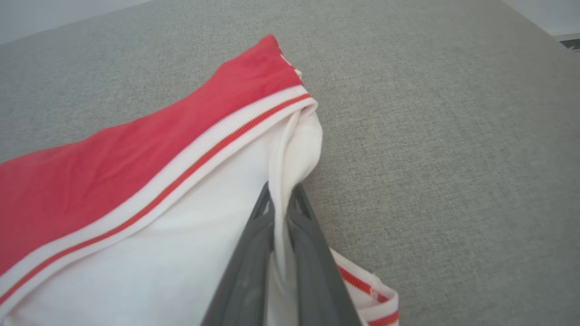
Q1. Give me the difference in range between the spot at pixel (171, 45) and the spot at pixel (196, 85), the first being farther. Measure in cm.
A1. 2.8

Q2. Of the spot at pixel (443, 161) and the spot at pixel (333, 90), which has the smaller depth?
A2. spot at pixel (443, 161)

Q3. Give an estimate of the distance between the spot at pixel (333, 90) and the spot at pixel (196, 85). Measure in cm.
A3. 9.7

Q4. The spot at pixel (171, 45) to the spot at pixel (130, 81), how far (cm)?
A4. 4.9

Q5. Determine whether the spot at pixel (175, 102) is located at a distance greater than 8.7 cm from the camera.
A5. yep

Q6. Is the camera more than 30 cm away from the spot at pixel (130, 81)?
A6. nope

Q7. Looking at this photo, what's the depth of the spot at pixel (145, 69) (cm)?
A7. 17.3

